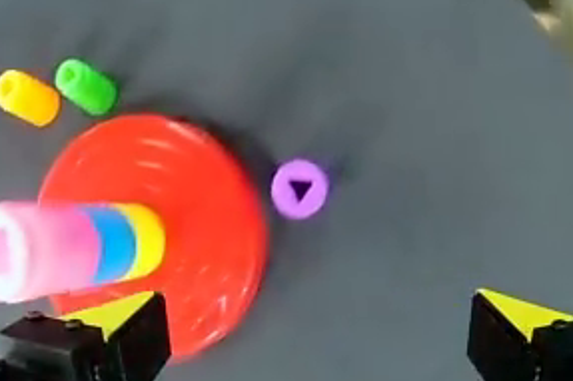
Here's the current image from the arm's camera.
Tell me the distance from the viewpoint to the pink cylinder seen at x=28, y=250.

The pink cylinder seen at x=28, y=250 has a depth from the camera of 4.5 in.

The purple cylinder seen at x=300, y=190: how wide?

From the image, the width of the purple cylinder seen at x=300, y=190 is estimated at 1.3 in.

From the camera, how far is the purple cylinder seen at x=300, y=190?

The camera sees the purple cylinder seen at x=300, y=190 at a depth of 9.6 in.

